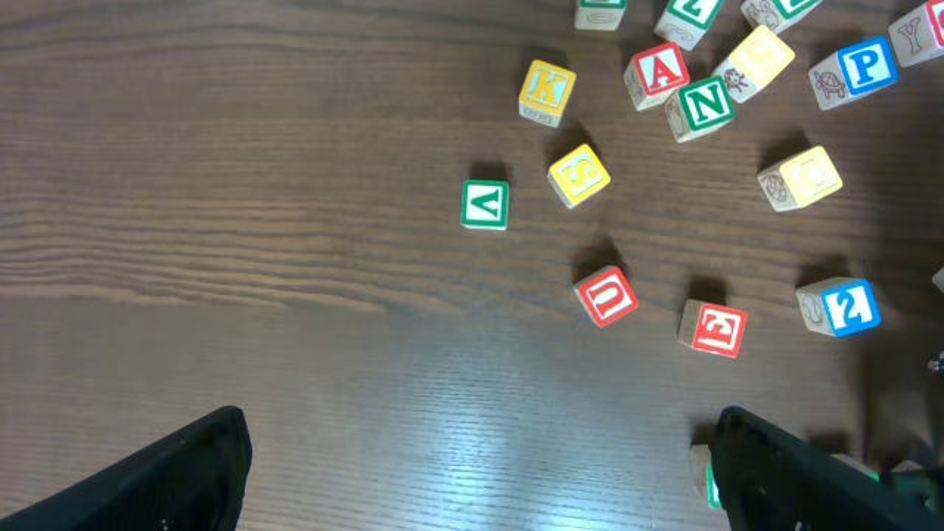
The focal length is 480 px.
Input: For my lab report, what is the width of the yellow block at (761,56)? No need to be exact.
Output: Somewhere near 3 centimeters.
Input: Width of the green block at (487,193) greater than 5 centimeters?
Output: Nope
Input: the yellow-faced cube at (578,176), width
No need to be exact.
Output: About 3 centimeters across.
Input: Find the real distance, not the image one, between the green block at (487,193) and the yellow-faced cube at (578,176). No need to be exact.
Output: About 6 centimeters.
